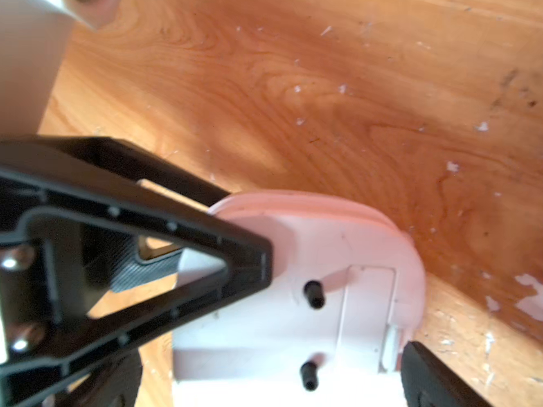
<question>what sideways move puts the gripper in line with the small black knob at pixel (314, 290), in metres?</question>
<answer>right by 0.015 metres</answer>
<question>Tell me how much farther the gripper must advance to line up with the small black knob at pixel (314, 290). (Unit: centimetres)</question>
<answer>~1.3 centimetres</answer>
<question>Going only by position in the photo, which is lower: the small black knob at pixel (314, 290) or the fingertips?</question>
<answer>the fingertips</answer>
